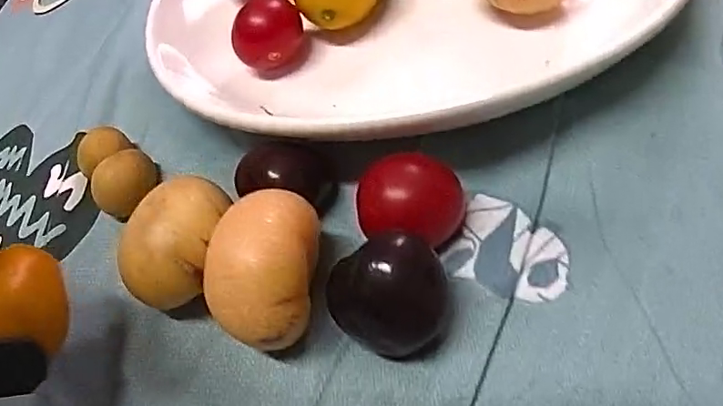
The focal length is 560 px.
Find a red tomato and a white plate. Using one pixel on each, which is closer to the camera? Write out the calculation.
Red tomato: at (409, 192), depth ≈ 15.6 cm
White plate: at (440, 61), depth ≈ 20.0 cm
Comparison: 15.6 < 20.0
Closer to the camera: red tomato
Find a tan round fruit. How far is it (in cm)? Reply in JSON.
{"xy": [167, 234], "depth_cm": 15.9}
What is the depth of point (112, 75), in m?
0.258
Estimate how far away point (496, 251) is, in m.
0.167
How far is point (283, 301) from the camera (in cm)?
14.6
